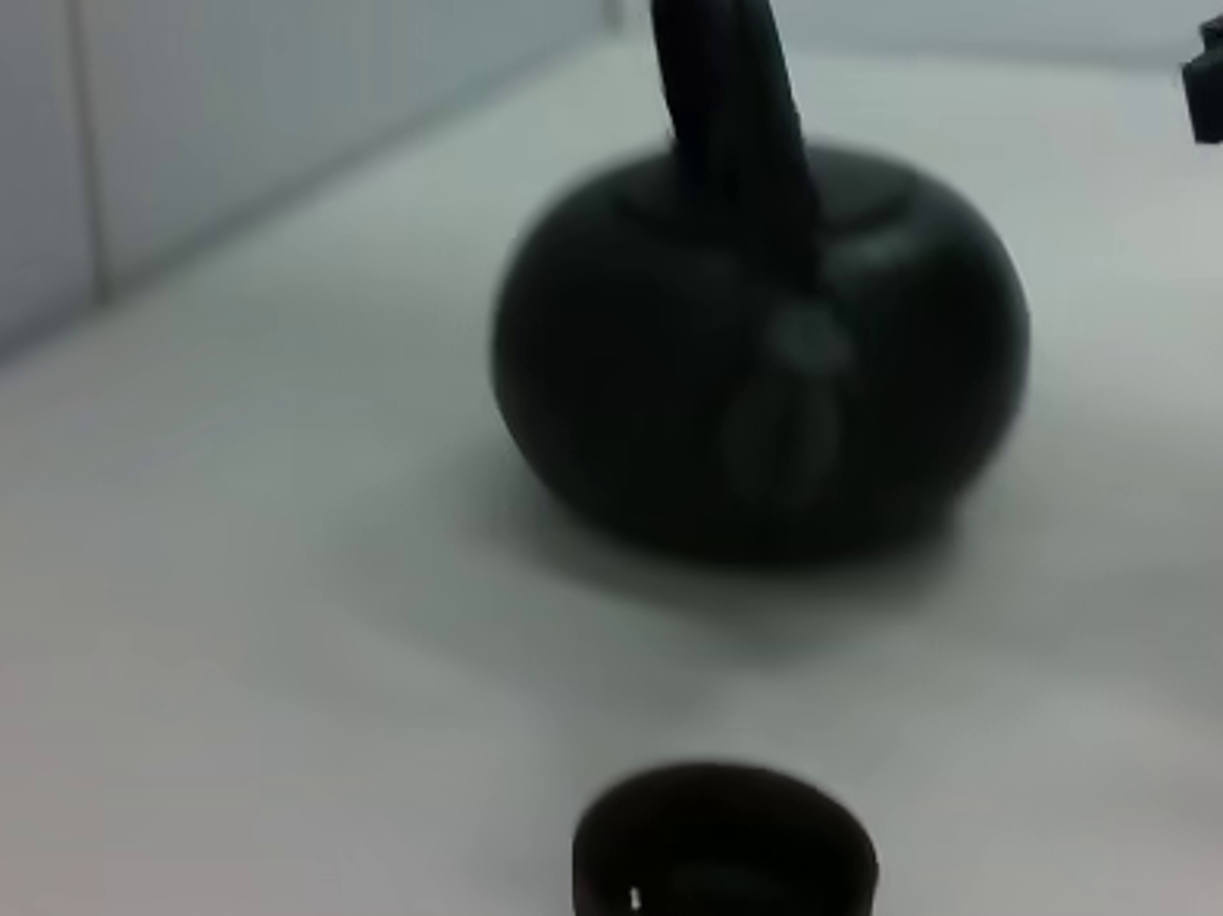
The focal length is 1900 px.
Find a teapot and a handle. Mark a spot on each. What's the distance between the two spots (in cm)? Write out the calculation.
Teapot: at (761, 332), depth ≈ 41.0 cm
Handle: at (742, 154), depth ≈ 41.0 cm
Difference in the image plane ≈ 3.9 cm
Depth difference = 41.0 - 41.0 = 0.0 cm
Straight-line distance = sqrt(difference in the image plane^2 + depth difference^2) = sqrt(3.9^2 + 0.0^2) = 3.9 cm
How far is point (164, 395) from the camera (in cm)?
57.0
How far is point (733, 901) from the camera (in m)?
0.344
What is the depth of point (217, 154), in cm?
68.1
